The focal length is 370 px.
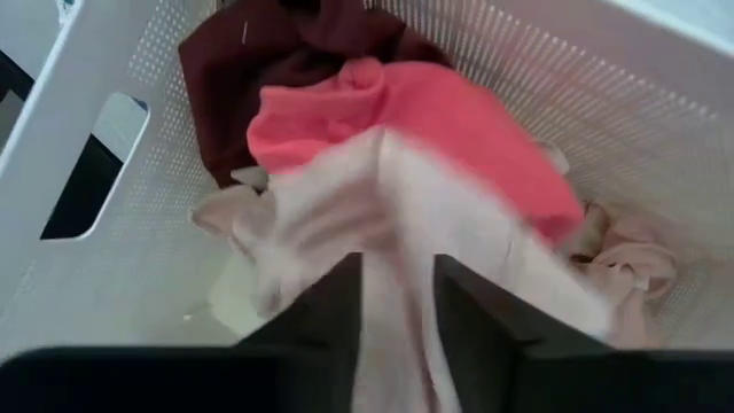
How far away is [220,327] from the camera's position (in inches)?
14.09

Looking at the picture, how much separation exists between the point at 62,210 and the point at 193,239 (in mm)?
246

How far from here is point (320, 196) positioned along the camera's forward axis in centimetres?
13.9

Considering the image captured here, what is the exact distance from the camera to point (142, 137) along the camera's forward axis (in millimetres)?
197

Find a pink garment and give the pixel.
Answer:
(460, 115)

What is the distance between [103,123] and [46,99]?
0.30 m

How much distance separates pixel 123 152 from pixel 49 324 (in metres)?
0.25

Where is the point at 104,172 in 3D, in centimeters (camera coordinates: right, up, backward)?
(-28.1, 3.6, -39.7)

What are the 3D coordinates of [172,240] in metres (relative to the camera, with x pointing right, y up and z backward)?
(-0.135, -0.024, -0.259)

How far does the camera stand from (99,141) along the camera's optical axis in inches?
15.65

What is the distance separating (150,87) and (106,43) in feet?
0.10

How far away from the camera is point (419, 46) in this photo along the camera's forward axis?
0.19 metres

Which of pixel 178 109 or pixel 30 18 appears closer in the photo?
pixel 178 109

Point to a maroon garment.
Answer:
[248, 69]

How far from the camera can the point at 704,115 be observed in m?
0.16

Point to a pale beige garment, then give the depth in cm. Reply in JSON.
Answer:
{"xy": [343, 218], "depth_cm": 14.1}

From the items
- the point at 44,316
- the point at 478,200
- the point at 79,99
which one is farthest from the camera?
the point at 44,316

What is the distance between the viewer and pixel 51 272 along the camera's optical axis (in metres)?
0.18

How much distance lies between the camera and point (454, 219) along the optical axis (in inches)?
5.04

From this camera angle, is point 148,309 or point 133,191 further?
point 148,309
